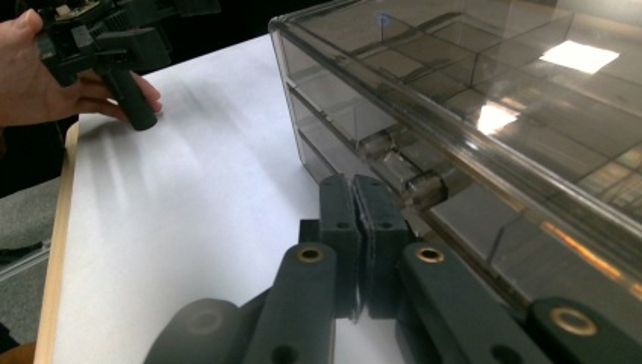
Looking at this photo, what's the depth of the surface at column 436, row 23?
217 mm
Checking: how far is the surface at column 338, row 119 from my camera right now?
142 mm
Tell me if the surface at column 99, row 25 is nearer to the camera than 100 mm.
No
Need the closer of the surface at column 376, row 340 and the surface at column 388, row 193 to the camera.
The surface at column 388, row 193
